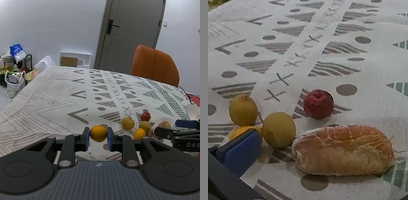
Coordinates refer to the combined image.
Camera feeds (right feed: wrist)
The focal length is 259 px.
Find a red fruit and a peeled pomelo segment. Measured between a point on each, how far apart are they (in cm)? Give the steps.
Red fruit: pixel (319, 103), depth ≈ 20.4 cm
Peeled pomelo segment: pixel (343, 150), depth ≈ 16.6 cm
Difference across the image ≈ 3.2 cm
Depth difference = 20.4 - 16.6 = 3.8 cm
Straight-line distance = √(difference across the image² + depth difference²) = √(3.2² + 3.8²) = 5.0 cm
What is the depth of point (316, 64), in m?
0.266
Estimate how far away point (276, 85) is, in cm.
24.0
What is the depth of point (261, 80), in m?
0.248
